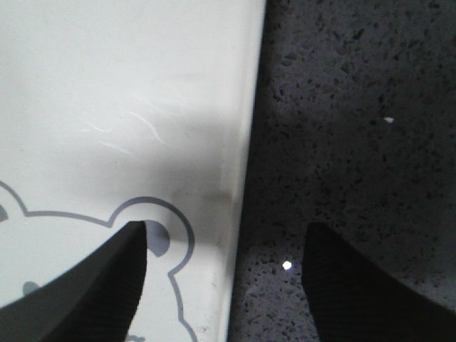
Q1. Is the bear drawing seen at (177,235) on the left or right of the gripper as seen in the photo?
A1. left

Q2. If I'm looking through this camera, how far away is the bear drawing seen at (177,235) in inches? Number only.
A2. 5.5

